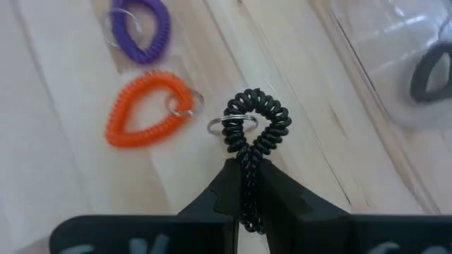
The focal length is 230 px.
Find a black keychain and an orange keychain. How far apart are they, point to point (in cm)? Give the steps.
Black keychain: pixel (251, 195), depth ≈ 10.4 cm
Orange keychain: pixel (156, 80), depth ≈ 14.8 cm
Difference across the image ≈ 8.3 cm
Depth difference = 14.8 - 10.4 = 4.4 cm
Distance = √(difference across the image² + depth difference²) = √(8.3² + 4.4²) = 9.4 cm
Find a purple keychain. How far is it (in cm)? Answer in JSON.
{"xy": [146, 56], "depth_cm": 14.9}
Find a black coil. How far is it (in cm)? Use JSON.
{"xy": [250, 101], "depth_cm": 11.2}
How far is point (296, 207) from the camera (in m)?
0.06
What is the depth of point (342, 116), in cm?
16.4
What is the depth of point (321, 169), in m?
0.15
